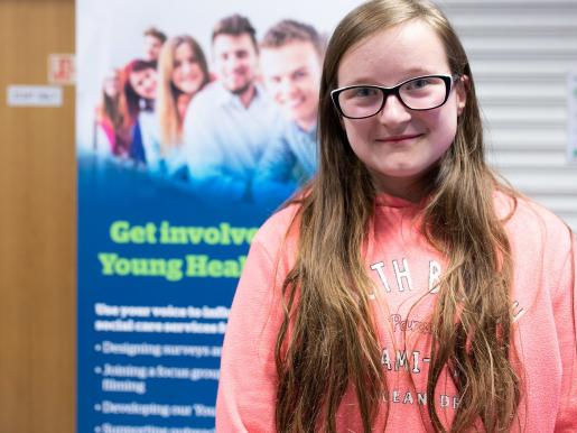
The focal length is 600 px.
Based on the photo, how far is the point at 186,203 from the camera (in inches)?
102

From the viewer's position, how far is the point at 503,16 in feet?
10.1

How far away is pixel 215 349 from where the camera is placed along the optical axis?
2.62 metres

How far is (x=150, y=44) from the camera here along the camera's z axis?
256 cm

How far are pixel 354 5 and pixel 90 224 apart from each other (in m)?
1.48

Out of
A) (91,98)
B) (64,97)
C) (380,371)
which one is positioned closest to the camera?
(380,371)

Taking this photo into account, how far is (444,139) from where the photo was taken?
1.15 metres

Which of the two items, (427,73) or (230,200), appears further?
(230,200)

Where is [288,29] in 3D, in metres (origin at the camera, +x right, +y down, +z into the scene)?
(0.00, -0.79, 2.55)

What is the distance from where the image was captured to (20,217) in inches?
119

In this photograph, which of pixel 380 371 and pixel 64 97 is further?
pixel 64 97

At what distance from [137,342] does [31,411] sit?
960 mm

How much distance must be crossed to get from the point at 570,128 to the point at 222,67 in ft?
5.80

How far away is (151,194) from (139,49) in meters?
0.62

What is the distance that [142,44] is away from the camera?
256cm

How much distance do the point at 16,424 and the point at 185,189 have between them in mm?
1639

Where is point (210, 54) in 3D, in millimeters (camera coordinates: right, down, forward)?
(-337, -695, 2575)

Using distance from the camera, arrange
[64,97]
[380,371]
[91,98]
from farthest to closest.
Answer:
[64,97]
[91,98]
[380,371]

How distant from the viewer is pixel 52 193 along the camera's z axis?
3032 mm

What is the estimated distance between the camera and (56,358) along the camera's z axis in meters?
3.09

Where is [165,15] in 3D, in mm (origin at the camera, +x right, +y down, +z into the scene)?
(-530, -866, 2565)

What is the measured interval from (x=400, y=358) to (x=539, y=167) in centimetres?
232

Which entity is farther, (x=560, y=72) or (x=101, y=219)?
(x=560, y=72)
